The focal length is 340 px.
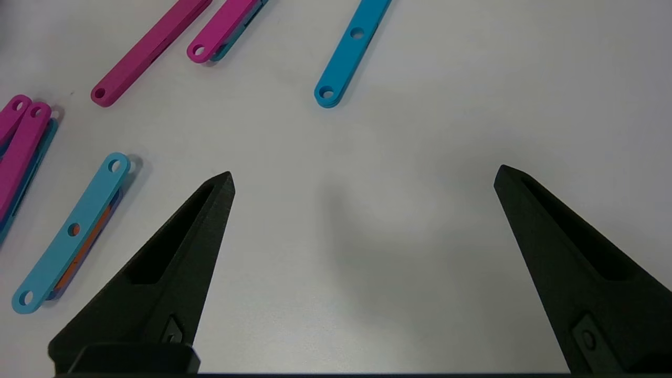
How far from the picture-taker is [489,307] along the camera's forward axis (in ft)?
0.612

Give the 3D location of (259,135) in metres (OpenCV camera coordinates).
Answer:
(-0.055, -0.041, 0.238)

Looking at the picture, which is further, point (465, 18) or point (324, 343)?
point (465, 18)

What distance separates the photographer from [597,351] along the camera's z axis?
0.242 ft

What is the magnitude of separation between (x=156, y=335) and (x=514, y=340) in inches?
7.00

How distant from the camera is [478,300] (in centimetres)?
18.8

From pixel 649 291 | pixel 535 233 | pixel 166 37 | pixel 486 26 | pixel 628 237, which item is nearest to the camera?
pixel 649 291

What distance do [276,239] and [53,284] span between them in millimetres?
149

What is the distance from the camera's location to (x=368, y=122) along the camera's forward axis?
0.748ft

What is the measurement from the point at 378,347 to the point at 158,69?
25.9cm

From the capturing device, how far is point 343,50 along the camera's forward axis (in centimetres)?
23.7

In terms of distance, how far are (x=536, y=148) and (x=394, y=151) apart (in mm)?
85

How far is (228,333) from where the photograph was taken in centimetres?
20.4

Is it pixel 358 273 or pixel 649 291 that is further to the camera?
pixel 358 273

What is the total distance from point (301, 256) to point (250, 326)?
0.051 m

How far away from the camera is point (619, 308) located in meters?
0.069

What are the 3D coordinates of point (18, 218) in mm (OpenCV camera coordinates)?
(-237, 18, 251)

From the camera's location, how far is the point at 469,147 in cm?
21.3

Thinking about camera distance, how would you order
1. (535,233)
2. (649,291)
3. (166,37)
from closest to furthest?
(649,291), (535,233), (166,37)

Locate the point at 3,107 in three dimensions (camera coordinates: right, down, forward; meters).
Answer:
(-0.280, -0.072, 0.284)

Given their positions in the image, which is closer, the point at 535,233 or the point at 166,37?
the point at 535,233

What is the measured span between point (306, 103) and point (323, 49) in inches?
1.78

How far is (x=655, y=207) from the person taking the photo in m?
0.187
